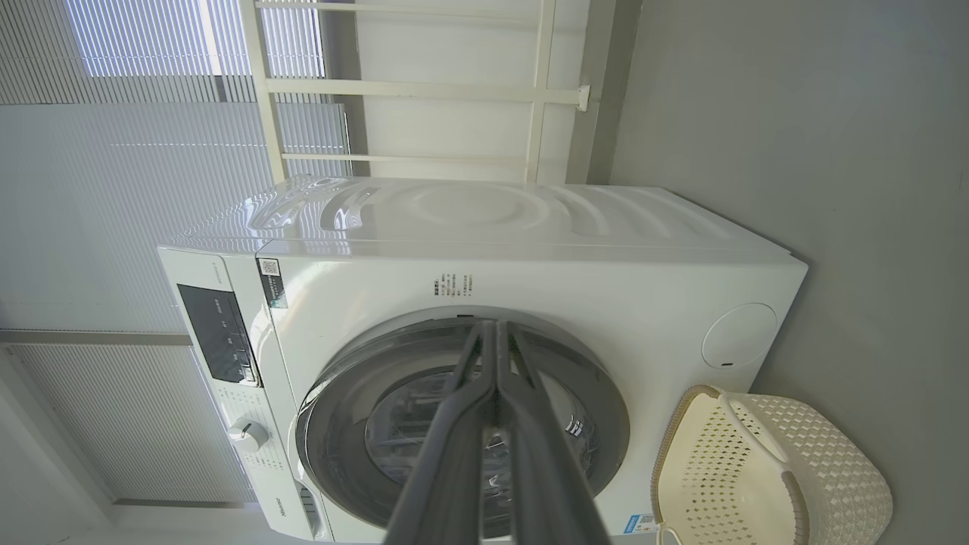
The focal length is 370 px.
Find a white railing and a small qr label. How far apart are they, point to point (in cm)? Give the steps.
White railing: at (540, 95), depth ≈ 105.9 cm
Small qr label: at (267, 263), depth ≈ 42.0 cm
Offset in the image plane ≈ 64.7 cm
Depth offset = 105.9 - 42.0 = 63.9 cm
Distance = √(offset in the image plane² + depth offset²) = √(64.7² + 63.9²) = 90.9 cm
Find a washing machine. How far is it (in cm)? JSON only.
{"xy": [341, 278], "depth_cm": 42.5}
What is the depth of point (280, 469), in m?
0.57
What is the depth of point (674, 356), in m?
0.49
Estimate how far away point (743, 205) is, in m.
0.57
